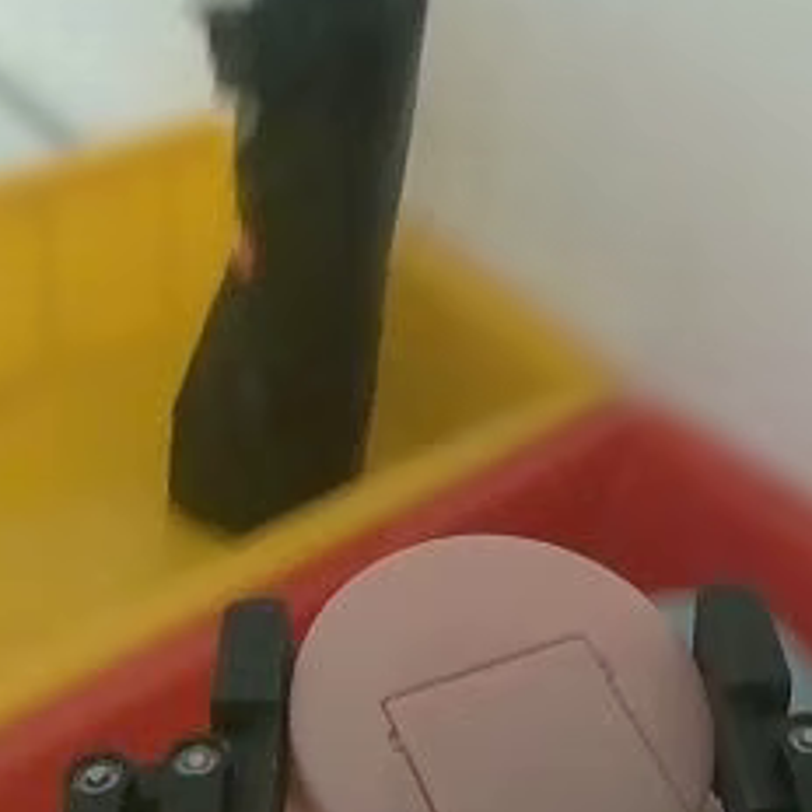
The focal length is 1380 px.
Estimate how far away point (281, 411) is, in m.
0.35
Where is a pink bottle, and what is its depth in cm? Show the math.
Pixel: (481, 750)
Edge pixels: (292, 750), (711, 722)
Size in the image = sqrt((711 - 292)^2 + (750 - 722)^2) = 420 px
Physical size: about 4.9 cm
Distance = focal length * physical size / size in the image = 1380 * 4.9 / 420 = 16.1 cm
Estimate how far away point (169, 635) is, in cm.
27.1
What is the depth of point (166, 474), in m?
0.41
